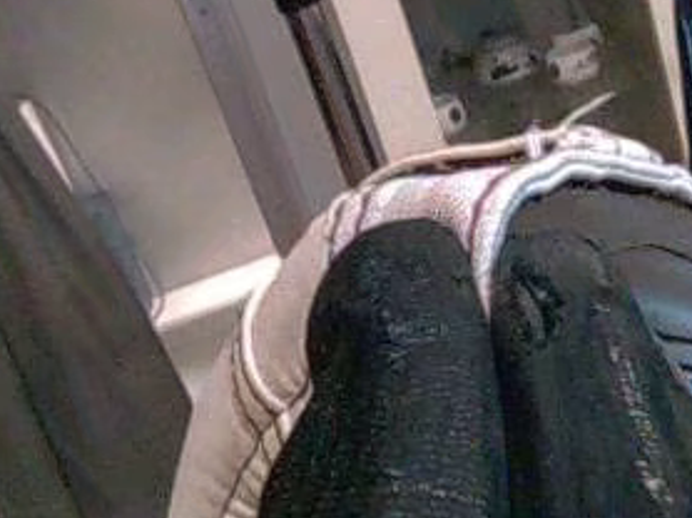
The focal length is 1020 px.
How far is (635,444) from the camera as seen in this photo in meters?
0.064

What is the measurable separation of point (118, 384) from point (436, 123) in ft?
1.634

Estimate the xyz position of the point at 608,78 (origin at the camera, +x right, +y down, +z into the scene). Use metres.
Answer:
(0.265, -0.181, 0.998)

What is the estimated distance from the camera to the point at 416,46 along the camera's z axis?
0.921 metres

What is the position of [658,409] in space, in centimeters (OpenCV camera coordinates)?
(2.1, 1.0, 6.6)

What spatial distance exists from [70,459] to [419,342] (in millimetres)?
1210

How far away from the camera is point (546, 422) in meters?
0.068

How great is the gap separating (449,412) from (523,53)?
1.029m

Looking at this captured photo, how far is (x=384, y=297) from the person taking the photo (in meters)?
0.079

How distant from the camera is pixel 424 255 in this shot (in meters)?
0.084

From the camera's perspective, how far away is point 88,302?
114.4 cm

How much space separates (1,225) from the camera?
109.2 cm

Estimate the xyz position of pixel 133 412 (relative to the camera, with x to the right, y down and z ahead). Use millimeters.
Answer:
(-244, 175, 1194)

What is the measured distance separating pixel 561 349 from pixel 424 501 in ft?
0.058

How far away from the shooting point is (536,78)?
105.0 centimetres

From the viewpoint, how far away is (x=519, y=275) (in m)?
0.082
